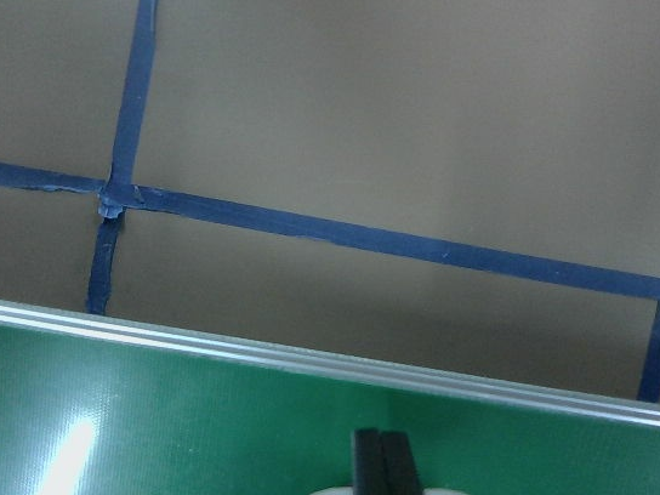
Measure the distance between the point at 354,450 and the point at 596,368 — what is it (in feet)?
0.473

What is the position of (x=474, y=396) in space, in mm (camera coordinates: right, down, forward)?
(45, 46, 172)

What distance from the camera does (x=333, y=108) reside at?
0.782 feet

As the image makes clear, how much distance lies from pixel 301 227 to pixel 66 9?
135 mm

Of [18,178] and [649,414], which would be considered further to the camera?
[18,178]

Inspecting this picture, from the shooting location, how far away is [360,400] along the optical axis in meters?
0.172

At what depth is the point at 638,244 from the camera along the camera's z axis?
0.778ft

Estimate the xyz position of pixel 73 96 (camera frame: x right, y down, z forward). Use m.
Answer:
(-0.108, -0.064, 0.240)

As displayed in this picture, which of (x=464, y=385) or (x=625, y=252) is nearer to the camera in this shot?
(x=464, y=385)

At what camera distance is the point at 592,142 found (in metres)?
0.236

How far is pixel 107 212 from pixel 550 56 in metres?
0.198

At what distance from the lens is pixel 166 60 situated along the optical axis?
0.784ft

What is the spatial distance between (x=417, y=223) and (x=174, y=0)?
0.139 m

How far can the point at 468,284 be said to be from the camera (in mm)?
239

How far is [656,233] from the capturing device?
0.237 metres

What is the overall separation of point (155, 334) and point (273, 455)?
54 millimetres

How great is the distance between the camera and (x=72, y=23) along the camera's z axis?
0.239 metres

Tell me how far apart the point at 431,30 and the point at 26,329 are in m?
0.190

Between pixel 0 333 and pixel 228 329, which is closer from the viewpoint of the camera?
pixel 0 333

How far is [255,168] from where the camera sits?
24.0 centimetres

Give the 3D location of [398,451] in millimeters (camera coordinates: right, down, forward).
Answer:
(17, 52, 141)
